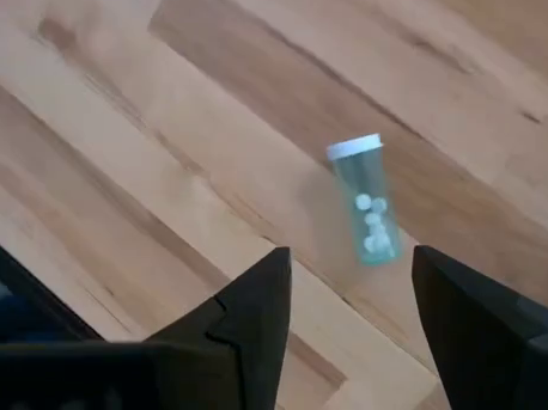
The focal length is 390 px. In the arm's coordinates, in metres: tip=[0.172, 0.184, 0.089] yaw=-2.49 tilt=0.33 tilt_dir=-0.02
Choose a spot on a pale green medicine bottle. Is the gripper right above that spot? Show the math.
Pale green medicine bottle: pixel (354, 154)
Where the gripper would land: (390, 201)
Offset right in the image ~ -0.019 m
Offset up in the image ~ 0.025 m
Image right, in the arm's axes = (cos(yaw), sin(yaw)) = (cos(-2.49), sin(-2.49)) = (-0.795, -0.606)
Image up, in the arm's axes = (-sin(yaw), cos(yaw)) = (0.606, -0.795)
Move = offset right * image right + offset up * image up = -0.019 * (-0.795, -0.606) + 0.025 * (0.606, -0.795) = (0.030, -0.008) m
Goal = tip + move = (0.172, 0.184) + (0.030, -0.008) = (0.202, 0.176) m
Distance to move = sqrt(0.030**2 + (-0.008)**2) = 0.031 m
Lined up (within 0.02 m)? 0.031 >= 0.02, so no
